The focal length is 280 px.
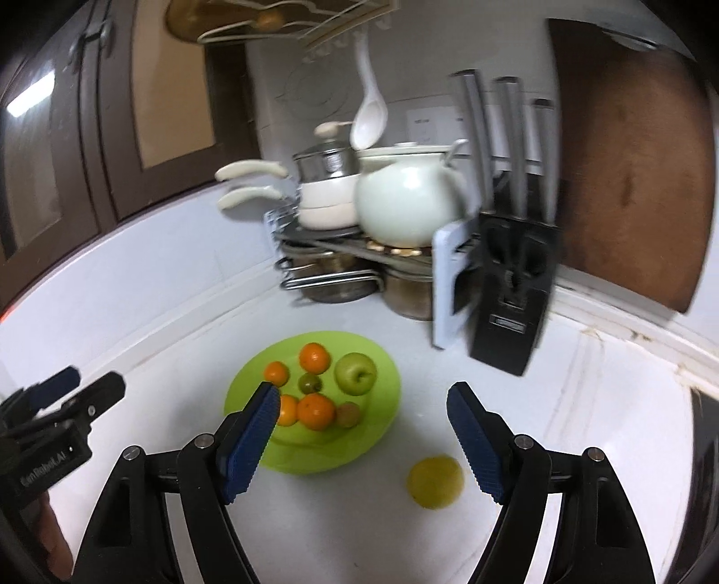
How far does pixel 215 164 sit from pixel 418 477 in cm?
64.7

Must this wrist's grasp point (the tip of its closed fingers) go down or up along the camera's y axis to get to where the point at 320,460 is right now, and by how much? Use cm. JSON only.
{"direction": "down", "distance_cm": 11.1}

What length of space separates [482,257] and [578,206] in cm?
19.4

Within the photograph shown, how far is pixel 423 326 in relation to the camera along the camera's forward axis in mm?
422

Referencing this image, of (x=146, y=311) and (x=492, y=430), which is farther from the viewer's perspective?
(x=146, y=311)

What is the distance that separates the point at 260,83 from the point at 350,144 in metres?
0.298

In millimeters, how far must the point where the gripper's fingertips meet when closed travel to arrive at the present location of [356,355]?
184

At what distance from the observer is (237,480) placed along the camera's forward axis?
65 mm

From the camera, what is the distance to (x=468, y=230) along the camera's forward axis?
12.01 inches

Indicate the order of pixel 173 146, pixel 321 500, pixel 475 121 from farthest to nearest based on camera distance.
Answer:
1. pixel 173 146
2. pixel 321 500
3. pixel 475 121

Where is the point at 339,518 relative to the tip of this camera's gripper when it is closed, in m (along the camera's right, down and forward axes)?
(-0.023, 0.154, 0.070)

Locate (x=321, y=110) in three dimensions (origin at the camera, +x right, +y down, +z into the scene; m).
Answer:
(-0.085, -0.396, 0.443)

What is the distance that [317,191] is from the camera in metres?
0.423

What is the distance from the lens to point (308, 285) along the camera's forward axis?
43.5cm

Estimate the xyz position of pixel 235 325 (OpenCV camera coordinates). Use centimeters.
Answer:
(-24.6, 3.1, 49.0)

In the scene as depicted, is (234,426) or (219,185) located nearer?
(234,426)

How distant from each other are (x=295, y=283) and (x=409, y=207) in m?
0.228

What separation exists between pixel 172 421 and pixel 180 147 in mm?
524

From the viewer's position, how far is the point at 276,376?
0.332 meters

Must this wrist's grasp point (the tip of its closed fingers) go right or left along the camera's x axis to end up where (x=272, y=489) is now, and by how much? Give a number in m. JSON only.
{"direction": "left", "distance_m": 0.094}

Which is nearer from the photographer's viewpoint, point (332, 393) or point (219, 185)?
point (332, 393)

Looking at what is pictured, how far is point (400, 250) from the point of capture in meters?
0.347

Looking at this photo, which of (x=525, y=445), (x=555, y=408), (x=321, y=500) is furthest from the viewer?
(x=555, y=408)

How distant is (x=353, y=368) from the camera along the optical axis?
30.1 cm

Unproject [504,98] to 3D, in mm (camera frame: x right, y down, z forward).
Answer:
(103, -154, 138)

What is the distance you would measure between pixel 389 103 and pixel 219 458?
581 millimetres

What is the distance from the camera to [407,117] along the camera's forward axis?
16.68 inches
